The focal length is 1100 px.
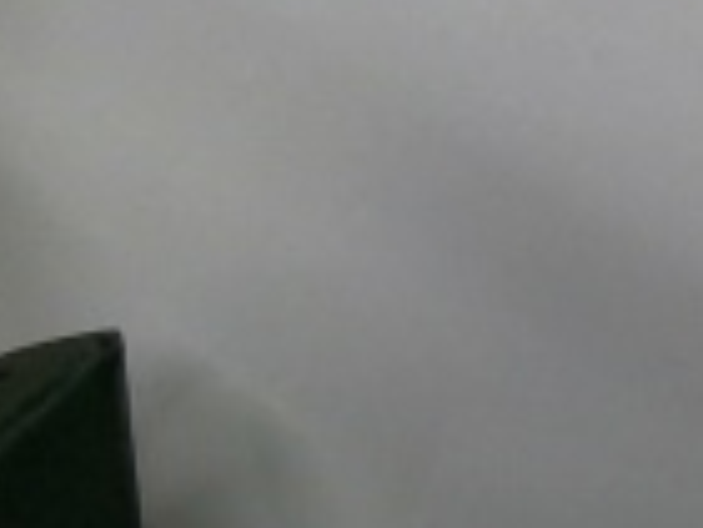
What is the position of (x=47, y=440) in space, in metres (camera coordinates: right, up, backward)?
(-0.022, -0.013, -0.084)

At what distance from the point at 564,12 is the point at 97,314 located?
72 millimetres

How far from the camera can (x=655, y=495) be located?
0.126 meters

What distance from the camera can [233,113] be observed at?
0.149m

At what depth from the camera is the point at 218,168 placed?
14.8cm

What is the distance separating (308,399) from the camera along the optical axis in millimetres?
139

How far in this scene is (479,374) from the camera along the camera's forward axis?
0.441 feet

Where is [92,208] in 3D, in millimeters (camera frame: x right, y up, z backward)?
(-33, 7, -151)

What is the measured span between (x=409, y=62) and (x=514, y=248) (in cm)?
2.9

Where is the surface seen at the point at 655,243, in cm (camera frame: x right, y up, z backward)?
(3.8, 0.3, -13.2)

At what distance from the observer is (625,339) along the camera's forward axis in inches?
5.14

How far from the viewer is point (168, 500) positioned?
0.141 m

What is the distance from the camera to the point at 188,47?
0.152 metres

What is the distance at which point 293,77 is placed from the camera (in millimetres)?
148

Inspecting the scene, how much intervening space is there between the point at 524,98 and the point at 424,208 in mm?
19

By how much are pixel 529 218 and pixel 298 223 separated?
30 millimetres
